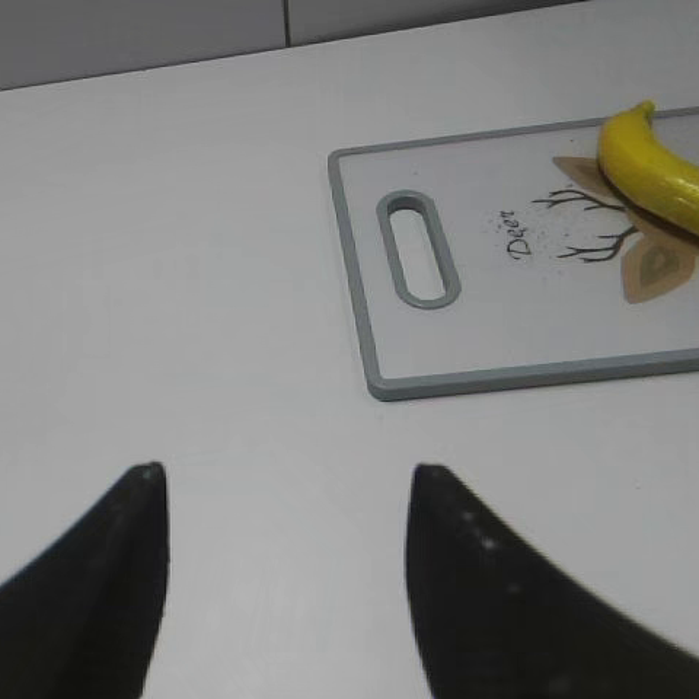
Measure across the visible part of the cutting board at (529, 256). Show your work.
Real size ≈ 21.9 cm
Edge pixels: (348, 275), (696, 240)
Size in the image = √((696 - 348)² + (275 - 240)²) = 350 px
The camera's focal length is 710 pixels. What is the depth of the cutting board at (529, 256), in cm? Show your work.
Depth = focal length × real size / size in the image = 710 × 21.9 / 350 = 44.4 cm
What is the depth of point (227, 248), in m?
0.502
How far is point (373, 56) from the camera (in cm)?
64.2
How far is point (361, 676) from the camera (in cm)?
31.8
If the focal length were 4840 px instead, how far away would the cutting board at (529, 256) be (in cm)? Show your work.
Depth = focal length × real size / size in the image = 4840 × 21.9 / 350 = 302.8 cm
